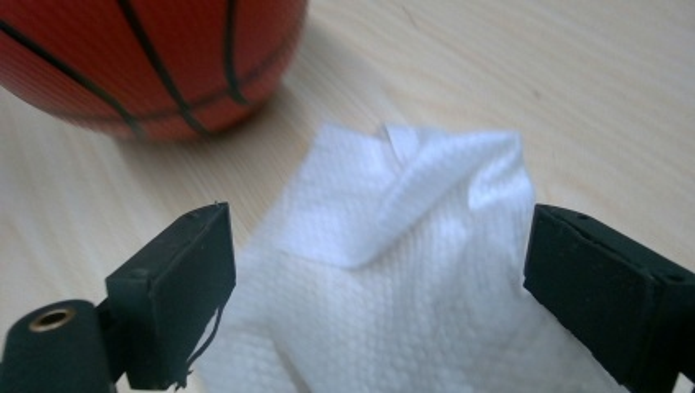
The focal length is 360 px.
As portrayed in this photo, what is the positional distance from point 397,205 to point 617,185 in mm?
97

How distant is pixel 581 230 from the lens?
77mm

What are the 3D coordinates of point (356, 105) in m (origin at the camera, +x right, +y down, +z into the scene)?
(0.005, -0.046, 0.181)

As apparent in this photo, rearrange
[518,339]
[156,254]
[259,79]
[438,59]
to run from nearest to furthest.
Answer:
[156,254], [518,339], [259,79], [438,59]

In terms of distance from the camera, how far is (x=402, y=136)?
0.169 metres

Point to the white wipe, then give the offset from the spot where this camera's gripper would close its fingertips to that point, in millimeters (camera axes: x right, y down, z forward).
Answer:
(394,271), offset (9, 22, 23)

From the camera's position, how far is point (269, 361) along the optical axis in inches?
4.76

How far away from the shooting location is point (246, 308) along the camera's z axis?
13.0 cm

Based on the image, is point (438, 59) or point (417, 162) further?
point (438, 59)

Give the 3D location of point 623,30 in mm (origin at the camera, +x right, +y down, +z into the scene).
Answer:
(163, -98, 208)

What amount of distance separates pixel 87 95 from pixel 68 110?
0.013 m

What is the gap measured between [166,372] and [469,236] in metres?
0.111

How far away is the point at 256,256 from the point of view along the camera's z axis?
140 millimetres

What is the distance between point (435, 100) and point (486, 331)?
0.373 ft

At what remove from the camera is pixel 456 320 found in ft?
0.399

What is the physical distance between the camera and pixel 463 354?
116 millimetres

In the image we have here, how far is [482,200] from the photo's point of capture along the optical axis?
14.6 cm

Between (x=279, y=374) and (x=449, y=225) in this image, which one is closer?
(x=279, y=374)
